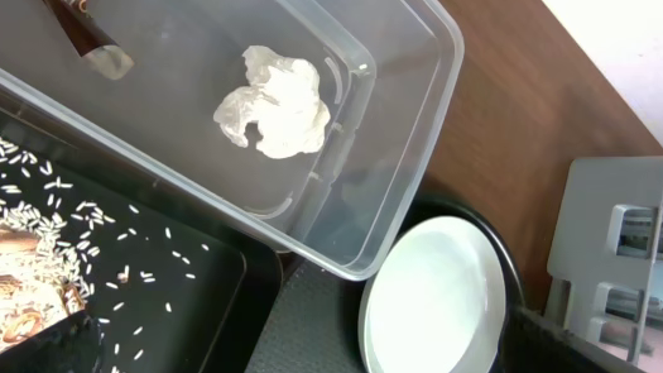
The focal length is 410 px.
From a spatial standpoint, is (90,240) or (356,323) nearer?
(90,240)

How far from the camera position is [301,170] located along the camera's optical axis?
0.33 m

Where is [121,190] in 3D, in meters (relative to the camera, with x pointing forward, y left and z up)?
(0.252, 0.134, -0.002)

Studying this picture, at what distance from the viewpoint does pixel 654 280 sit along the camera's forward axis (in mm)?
525

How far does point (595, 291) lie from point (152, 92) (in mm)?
507

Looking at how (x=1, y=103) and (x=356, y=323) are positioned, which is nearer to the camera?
(x=1, y=103)

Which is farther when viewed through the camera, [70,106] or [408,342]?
[408,342]

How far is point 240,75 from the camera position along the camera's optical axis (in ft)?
0.98

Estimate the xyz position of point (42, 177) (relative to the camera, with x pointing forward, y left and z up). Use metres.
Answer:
(0.228, 0.170, 0.005)

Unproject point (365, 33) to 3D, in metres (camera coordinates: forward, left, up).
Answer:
(0.327, -0.026, 0.121)

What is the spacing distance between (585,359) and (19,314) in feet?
0.87

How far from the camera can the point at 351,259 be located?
0.804 feet

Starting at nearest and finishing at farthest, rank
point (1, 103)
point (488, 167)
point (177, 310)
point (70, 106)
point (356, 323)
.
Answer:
1. point (1, 103)
2. point (70, 106)
3. point (177, 310)
4. point (356, 323)
5. point (488, 167)

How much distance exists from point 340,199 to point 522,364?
220 mm

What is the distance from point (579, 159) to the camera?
56.9cm

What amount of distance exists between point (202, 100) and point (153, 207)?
81 mm

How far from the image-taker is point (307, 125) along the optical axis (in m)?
0.28

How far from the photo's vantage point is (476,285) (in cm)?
43.9

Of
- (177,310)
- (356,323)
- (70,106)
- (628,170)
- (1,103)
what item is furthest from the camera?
(628,170)

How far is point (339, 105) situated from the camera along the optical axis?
0.35 metres

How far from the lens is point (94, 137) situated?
15.6 centimetres

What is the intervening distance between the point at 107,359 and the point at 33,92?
0.585ft

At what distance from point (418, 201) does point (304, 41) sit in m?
0.17
